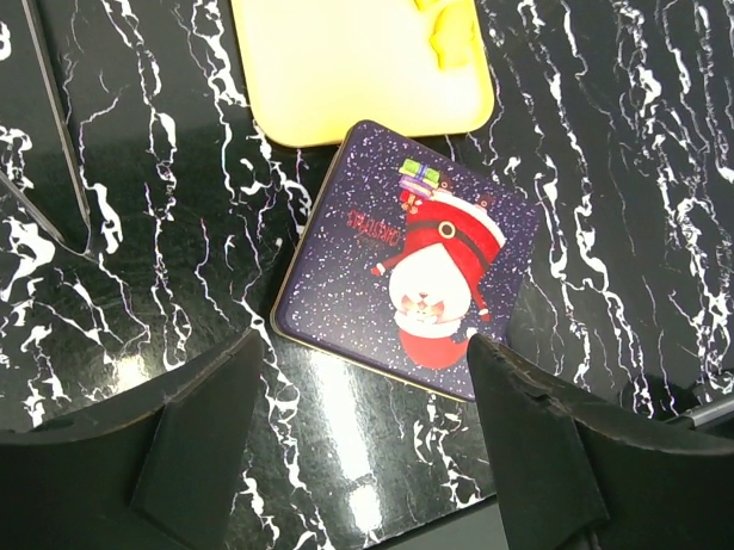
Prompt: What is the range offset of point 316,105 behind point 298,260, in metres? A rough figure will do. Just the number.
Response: 0.07

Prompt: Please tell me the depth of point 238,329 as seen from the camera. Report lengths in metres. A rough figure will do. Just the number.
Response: 0.36

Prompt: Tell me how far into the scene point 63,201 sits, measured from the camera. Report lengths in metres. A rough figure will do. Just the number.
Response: 0.34

